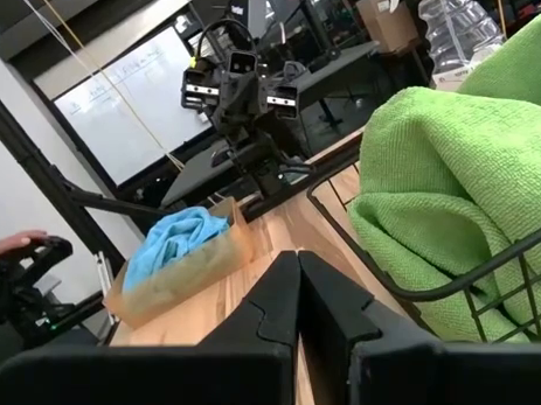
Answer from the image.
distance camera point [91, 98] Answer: 3258 millimetres
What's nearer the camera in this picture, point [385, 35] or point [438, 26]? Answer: Point [438, 26]
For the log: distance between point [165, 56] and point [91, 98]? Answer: 733 millimetres
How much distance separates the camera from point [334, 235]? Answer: 537 millimetres
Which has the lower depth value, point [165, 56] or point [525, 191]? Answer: Point [525, 191]
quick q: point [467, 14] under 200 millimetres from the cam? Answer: No
